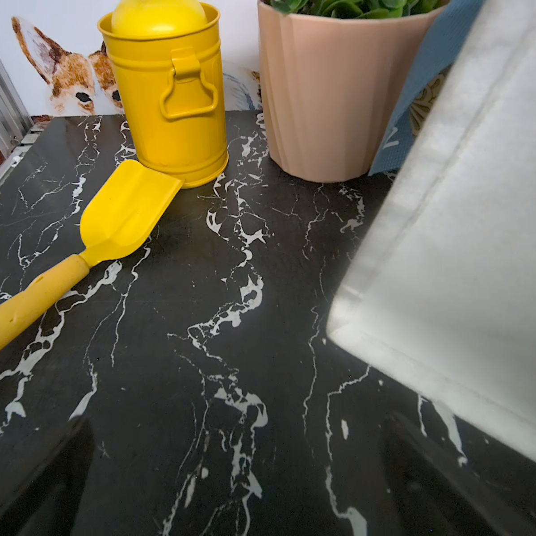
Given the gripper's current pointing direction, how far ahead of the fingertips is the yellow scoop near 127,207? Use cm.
Around 16.8 centimetres to go.

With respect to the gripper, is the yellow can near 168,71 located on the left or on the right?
Pretty sure it's left.

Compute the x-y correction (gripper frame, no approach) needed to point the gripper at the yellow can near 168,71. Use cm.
You'd move 4.8 centimetres to the left and 10.4 centimetres up.

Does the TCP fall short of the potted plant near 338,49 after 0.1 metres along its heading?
yes

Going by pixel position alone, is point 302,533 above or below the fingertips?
Point 302,533 appears below the fingertips in the image.

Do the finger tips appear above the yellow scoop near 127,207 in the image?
No.

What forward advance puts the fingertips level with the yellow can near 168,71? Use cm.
About 17.9 centimetres.

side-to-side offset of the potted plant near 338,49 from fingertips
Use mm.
Around 61 millimetres to the right.

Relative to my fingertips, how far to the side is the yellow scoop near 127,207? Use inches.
Just about 3.5 inches to the left.

